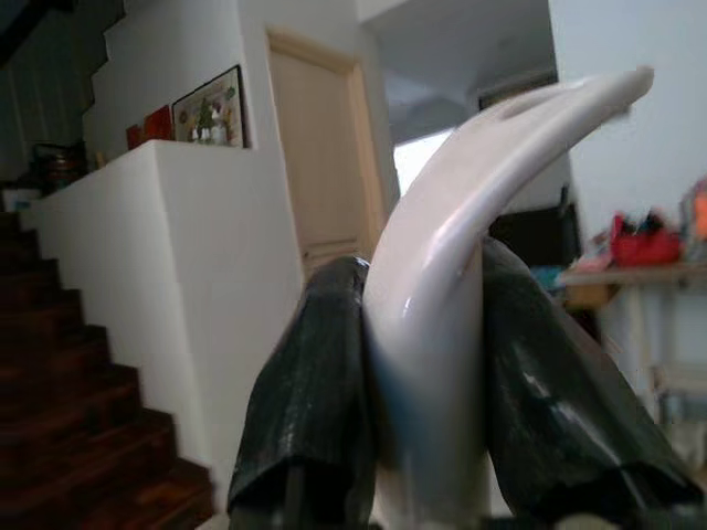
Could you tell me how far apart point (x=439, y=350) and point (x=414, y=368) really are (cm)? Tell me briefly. The straight-line distance between point (x=439, y=350) and point (x=414, y=368) is 0.4 centimetres.
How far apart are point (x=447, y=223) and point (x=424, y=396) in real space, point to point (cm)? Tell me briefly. The distance of point (x=447, y=223) from point (x=424, y=396) is about 2.5 centimetres.
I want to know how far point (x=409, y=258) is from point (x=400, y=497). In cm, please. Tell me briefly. The distance from point (x=409, y=258) to point (x=400, y=497) is 3.9 centimetres.
